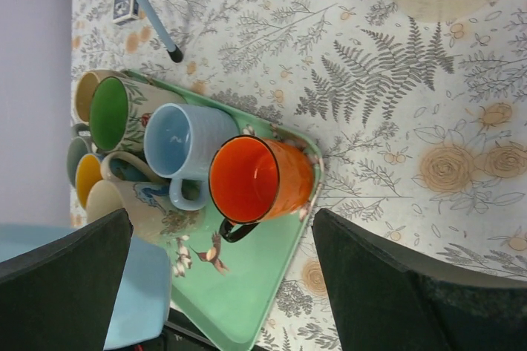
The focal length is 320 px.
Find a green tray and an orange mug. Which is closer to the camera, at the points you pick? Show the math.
Green tray: pixel (225, 300), depth: about 44.8 cm
Orange mug: pixel (260, 172), depth: about 39.4 cm
Compare the depths: 39.4 < 44.8
Closer: orange mug
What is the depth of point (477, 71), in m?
0.27
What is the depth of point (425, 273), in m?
0.07
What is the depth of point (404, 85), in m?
0.31
